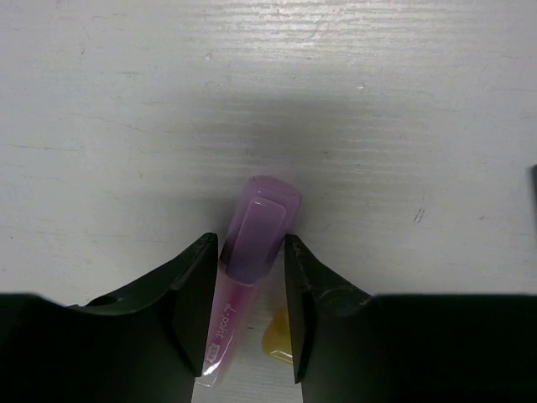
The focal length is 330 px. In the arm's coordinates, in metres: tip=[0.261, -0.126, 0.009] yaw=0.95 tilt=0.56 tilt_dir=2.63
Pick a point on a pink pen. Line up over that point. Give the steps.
Pink pen: at (269, 201)
Going straight down, the gripper lands at: (250, 241)
Gap right in the picture ≈ 0.010 m
Gap up in the picture ≈ 0.023 m
Picture right, in the arm's axes = (cos(yaw), sin(yaw)) = (cos(0.95), sin(0.95)) = (0.582, 0.813)
Picture up, in the arm's axes = (-sin(yaw), cos(yaw)) = (-0.813, 0.582)
Move = gap right × picture right + gap up × picture up = 0.010 × (0.582, 0.813) + 0.023 × (-0.813, 0.582) = (-0.013, 0.022) m
Target = tip + move = (0.261, -0.126) + (-0.013, 0.022) = (0.248, -0.104) m
Length of the move = √((-0.013)² + 0.022²) = 0.026 m
Already lined up (within 0.02 m)? 0.026 ≥ 0.02, so no
